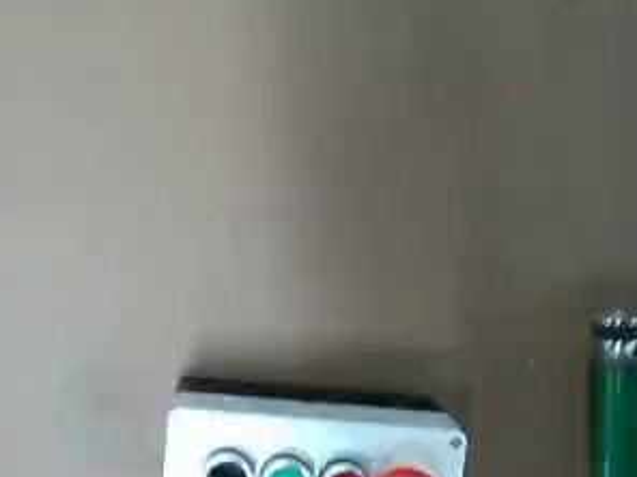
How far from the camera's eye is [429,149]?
0.53 m

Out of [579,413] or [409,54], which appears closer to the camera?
[409,54]

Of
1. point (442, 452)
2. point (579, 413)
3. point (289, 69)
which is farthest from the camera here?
point (579, 413)

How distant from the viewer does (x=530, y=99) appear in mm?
533

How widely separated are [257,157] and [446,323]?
0.526 feet

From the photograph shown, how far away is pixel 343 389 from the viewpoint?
540mm

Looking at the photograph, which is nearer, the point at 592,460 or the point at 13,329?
the point at 13,329

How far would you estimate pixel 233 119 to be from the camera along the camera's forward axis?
1.685ft

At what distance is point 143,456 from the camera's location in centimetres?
53.1

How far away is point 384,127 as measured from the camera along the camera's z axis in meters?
0.53

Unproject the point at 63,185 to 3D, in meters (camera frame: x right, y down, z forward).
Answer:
(-0.158, -0.033, 0.506)

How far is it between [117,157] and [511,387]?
0.956 feet

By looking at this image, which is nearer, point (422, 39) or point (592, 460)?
point (422, 39)

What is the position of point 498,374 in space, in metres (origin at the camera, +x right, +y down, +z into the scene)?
(0.114, 0.089, 0.551)

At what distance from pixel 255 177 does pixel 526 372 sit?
21.6 centimetres

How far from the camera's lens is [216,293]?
0.53 metres

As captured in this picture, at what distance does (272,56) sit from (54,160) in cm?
14.8

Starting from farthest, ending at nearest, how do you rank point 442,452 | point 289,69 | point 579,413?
point 579,413
point 289,69
point 442,452

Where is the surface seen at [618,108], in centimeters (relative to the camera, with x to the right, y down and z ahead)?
(18.3, -8.0, 54.0)

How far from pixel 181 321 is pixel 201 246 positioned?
0.05 metres

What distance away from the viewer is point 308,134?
520mm

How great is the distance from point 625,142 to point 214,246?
26.4cm

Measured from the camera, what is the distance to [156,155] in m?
0.51
